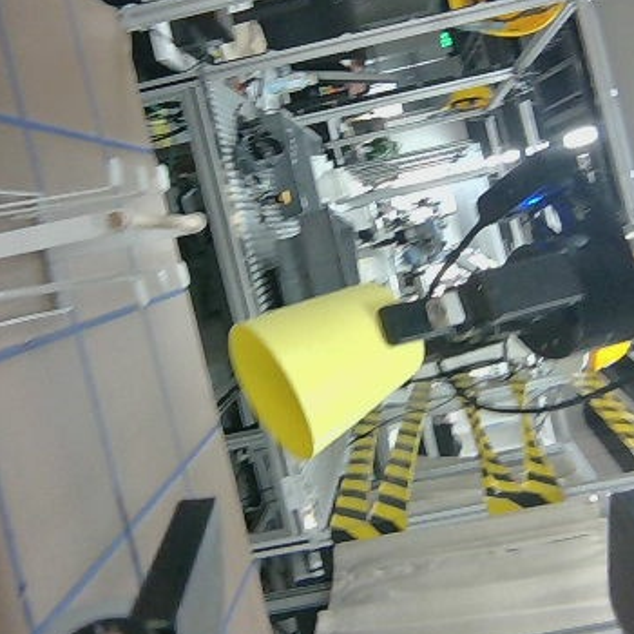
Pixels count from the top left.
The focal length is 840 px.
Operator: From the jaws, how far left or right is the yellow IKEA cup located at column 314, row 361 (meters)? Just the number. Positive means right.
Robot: -0.032
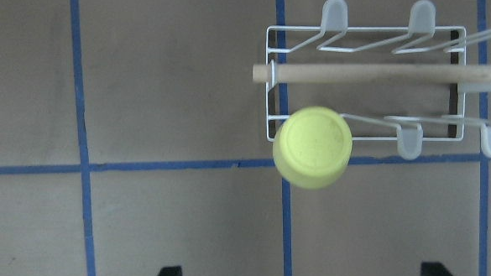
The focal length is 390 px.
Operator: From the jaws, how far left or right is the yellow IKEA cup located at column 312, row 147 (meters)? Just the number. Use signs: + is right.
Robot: +0.021
